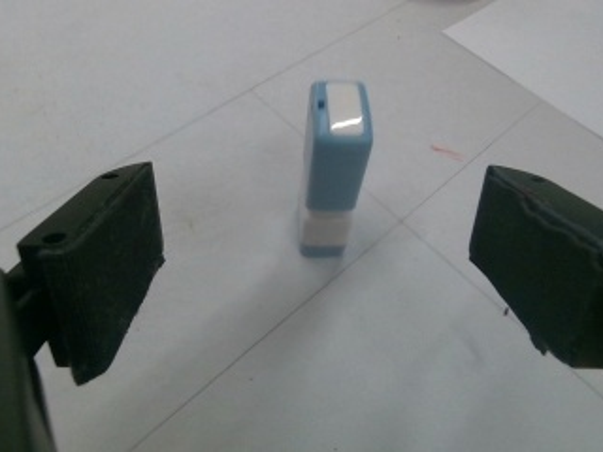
**Question:** I'm curious how wide the small blue stamp at (336,164) is.
**Answer:** ~0.015 m

**Question:** what is distance of the small blue stamp at (336,164) to the camera
**Answer:** ~0.102 m

